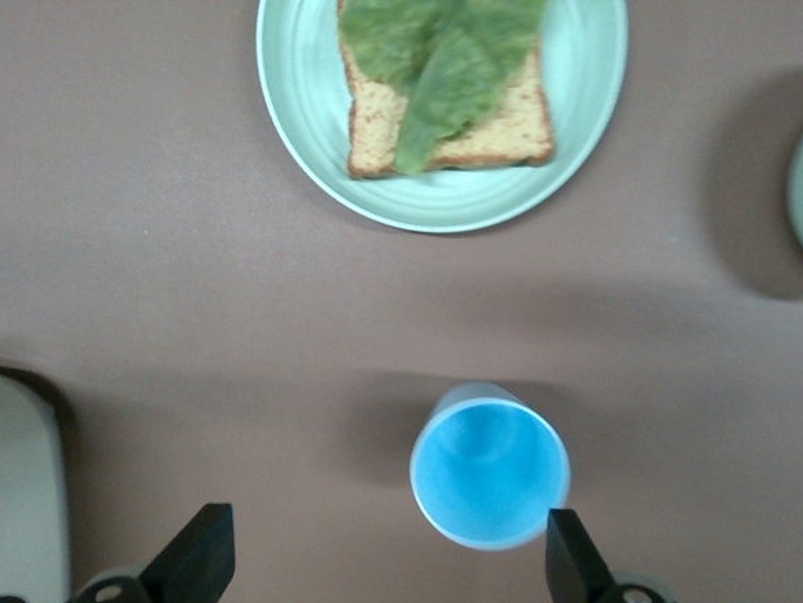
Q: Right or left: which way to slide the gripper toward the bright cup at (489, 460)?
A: right
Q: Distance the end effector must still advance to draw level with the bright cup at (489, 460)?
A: roughly 6.9 inches
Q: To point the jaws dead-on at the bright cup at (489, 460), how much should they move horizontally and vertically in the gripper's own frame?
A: right by 2.0 inches, then down by 1.3 inches
